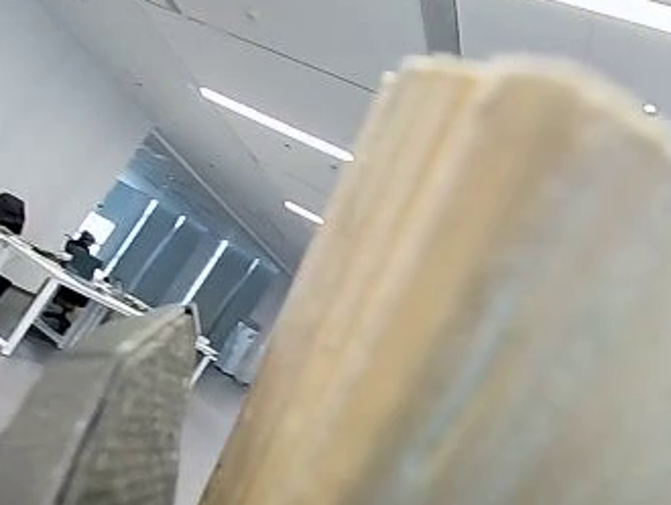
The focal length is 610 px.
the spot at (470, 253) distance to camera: 5 cm
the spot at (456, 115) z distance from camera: 6 cm
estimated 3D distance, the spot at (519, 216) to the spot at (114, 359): 4 cm
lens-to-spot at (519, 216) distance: 5 cm
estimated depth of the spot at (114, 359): 6 cm
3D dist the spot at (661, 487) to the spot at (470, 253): 3 cm
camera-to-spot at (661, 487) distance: 5 cm
